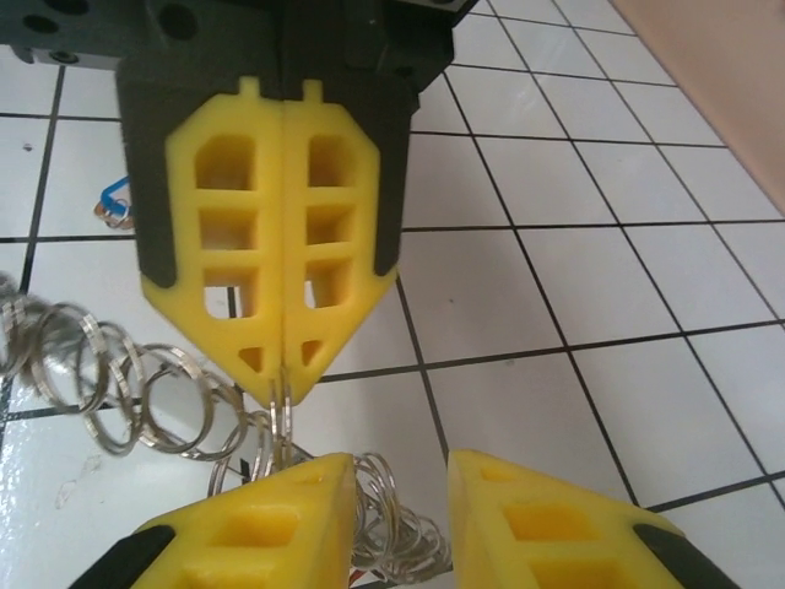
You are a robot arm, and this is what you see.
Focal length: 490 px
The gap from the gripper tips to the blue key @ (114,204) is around 265 mm.
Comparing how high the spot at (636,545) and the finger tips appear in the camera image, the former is lower.
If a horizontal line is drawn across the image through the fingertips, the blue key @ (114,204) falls above it.
